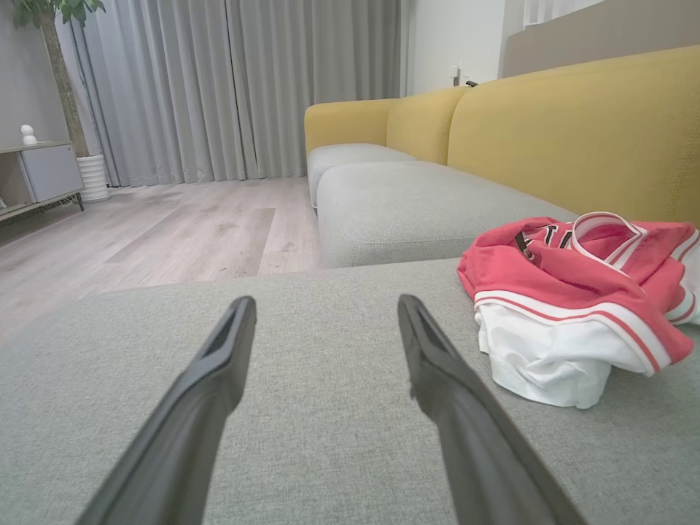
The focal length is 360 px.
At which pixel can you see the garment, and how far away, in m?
(587,299), 0.272 m

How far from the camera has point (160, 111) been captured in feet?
11.102

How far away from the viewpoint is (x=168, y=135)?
347.1cm

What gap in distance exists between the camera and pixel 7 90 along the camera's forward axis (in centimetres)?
225.8

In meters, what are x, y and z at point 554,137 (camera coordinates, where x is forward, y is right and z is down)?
(0.981, 0.540, -0.331)

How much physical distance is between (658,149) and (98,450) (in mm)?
949

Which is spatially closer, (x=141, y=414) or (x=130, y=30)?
(x=141, y=414)

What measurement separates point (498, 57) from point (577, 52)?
567 mm

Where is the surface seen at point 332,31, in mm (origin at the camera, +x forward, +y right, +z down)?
(3383, -170, -2166)

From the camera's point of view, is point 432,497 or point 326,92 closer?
point 432,497

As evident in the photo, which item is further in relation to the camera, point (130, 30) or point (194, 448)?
point (130, 30)

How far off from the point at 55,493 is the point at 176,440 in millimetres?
205

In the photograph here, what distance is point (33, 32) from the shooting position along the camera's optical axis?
2529 millimetres

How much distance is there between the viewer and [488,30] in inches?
74.27

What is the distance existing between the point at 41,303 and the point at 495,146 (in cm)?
172.3

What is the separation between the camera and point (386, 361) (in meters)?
0.278

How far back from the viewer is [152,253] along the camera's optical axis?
65.24 inches

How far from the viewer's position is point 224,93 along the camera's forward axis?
11.217 ft
